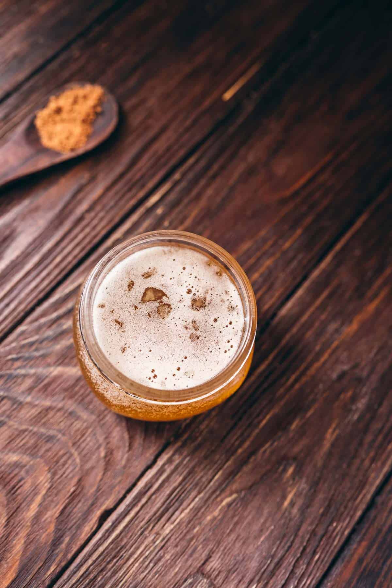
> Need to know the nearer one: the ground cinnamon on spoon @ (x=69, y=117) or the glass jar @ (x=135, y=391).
It's the glass jar.
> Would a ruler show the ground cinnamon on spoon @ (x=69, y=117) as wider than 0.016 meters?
yes
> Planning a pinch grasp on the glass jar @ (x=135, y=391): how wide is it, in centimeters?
8.6 centimeters, roughly.
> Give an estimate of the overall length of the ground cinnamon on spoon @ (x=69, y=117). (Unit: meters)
It's about 0.045 meters long.
